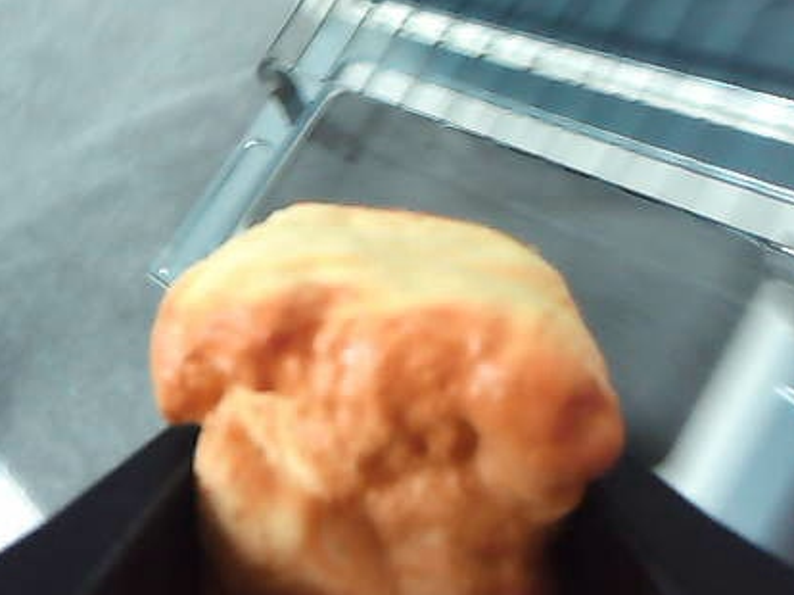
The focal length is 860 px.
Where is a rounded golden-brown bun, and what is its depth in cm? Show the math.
Location: (388, 452)
Edges: (198, 437), (624, 437)
Size in the image = 624 - 198 = 426 px
Real size ≈ 4.4 cm
Distance = focal length × real size / size in the image = 860 × 4.4 / 426 = 8.9 cm
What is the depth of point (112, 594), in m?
0.078
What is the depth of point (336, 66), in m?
0.486
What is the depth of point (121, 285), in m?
0.490
